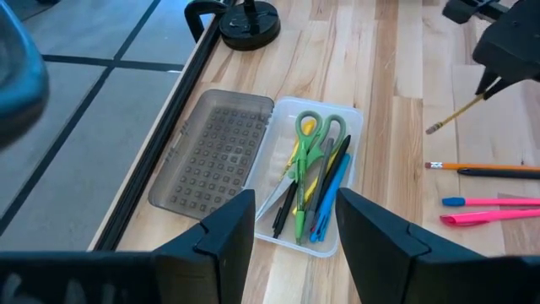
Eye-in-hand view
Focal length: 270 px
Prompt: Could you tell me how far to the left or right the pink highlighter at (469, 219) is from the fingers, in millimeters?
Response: 230mm right

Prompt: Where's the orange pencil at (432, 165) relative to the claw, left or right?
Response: right

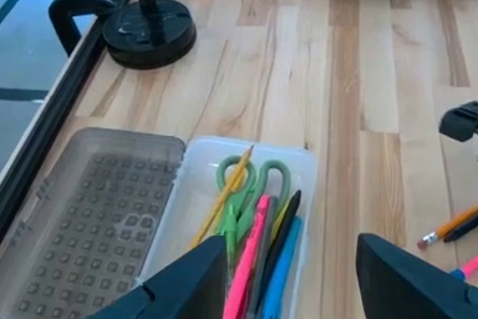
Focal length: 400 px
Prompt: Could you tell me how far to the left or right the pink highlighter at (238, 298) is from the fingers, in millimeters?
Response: 26mm left

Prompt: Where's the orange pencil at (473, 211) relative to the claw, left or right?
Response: right

